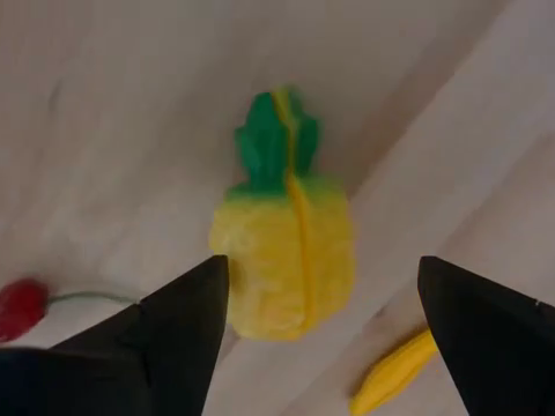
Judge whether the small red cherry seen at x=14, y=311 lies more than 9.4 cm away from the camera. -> yep
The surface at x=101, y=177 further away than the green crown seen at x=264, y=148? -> yep
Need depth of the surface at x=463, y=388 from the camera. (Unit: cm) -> Depth: 8.4 cm.
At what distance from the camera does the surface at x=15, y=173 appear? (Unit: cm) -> Roughly 13.7 cm.
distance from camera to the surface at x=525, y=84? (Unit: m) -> I'd estimate 0.133 m.
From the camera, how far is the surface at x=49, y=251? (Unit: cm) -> The depth is 15.0 cm.
